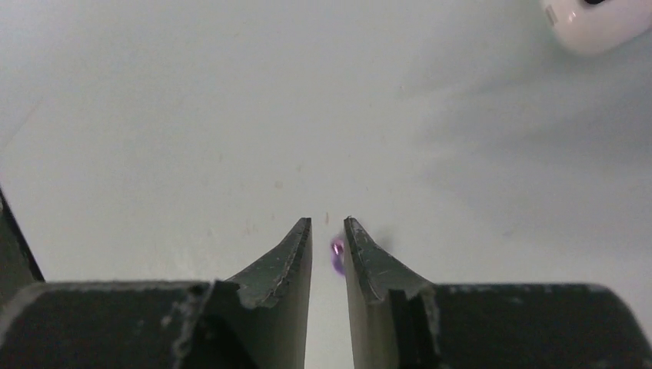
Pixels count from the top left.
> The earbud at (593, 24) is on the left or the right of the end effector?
For the earbud at (593, 24), it's right.
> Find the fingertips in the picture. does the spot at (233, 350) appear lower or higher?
The spot at (233, 350) is lower in the picture.
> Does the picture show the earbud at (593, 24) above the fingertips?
Yes.
